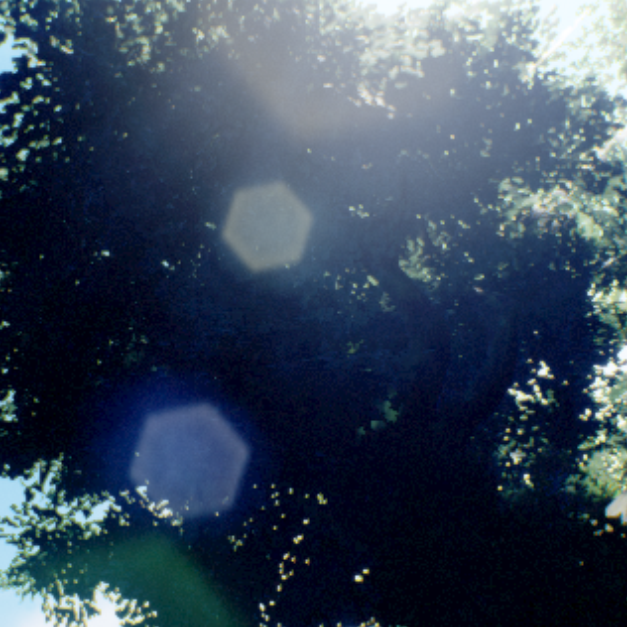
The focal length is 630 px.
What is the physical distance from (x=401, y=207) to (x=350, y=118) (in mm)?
3086

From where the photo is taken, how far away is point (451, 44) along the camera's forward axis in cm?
2078

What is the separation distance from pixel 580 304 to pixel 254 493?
1481 centimetres

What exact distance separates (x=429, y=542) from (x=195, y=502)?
706cm

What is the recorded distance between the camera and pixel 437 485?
18.1 meters

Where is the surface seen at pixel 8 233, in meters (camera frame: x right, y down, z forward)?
(-7.87, -2.08, 15.47)

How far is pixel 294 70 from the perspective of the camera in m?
12.1

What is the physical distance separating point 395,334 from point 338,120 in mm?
10274

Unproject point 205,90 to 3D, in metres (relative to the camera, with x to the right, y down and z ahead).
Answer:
(-1.98, -3.96, 11.18)

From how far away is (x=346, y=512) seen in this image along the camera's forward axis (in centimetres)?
1926

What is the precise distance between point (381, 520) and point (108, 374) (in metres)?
9.80

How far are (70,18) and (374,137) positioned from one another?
9.93m

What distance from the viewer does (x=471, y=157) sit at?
1926cm

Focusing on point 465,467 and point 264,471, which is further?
point 264,471

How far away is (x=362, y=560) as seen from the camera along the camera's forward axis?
18.2 metres

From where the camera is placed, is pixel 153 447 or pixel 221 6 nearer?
pixel 221 6

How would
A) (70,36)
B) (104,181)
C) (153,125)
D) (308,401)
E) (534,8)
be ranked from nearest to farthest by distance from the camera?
1. (70,36)
2. (104,181)
3. (153,125)
4. (308,401)
5. (534,8)

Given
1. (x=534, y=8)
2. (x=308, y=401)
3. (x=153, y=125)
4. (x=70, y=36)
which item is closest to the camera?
(x=70, y=36)

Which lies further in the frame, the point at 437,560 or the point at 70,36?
the point at 437,560

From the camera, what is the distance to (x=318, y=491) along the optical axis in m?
21.0

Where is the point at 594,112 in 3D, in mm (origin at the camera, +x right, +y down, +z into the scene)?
(7989, -5861, 19858)

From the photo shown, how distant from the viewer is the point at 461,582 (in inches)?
712

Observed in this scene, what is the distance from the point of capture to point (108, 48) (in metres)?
13.8
